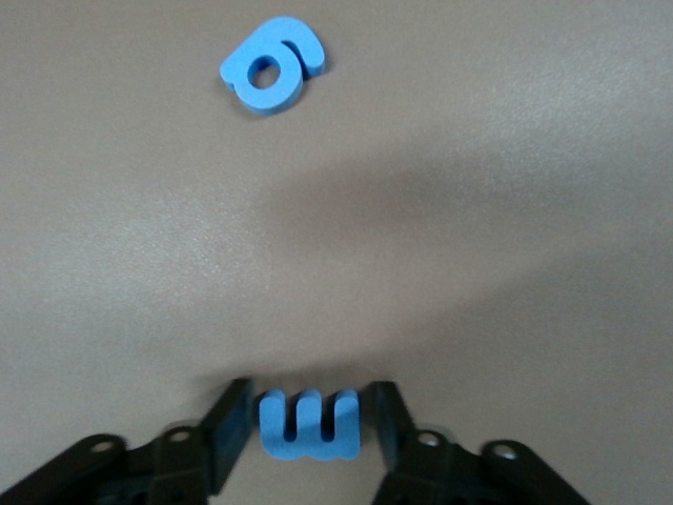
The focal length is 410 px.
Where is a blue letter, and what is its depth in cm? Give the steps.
Position in the image: (284, 42)
Edge pixels: (241, 100), (310, 30)
Apparent span = √((310 − 241)² + (100 − 30)²) = 98 px
Actual span ≈ 3.3 cm
Distance = focal length × actual span / apparent span = 410 × 3.3 / 98 = 13.8 cm
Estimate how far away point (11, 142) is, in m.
0.146
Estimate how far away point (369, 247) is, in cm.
14.9
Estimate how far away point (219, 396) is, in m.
0.154
